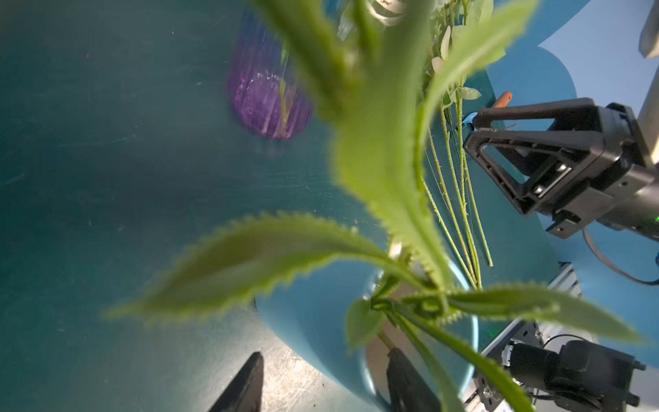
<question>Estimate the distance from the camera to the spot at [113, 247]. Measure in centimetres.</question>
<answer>Approx. 23.0 cm</answer>
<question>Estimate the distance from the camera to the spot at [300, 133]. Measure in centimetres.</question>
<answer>Approx. 32.4 cm</answer>
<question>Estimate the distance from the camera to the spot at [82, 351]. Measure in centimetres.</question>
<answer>Approx. 21.3 cm</answer>
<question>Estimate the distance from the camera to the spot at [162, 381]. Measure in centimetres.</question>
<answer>Approx. 23.3 cm</answer>
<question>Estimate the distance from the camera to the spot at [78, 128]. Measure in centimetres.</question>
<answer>Approx. 23.1 cm</answer>
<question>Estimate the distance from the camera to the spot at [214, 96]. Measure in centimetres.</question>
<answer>Approx. 28.5 cm</answer>
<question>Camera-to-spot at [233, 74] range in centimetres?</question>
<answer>Approx. 29.9 cm</answer>
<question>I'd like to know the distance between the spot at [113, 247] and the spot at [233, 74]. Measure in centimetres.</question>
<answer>Approx. 23.3 cm</answer>
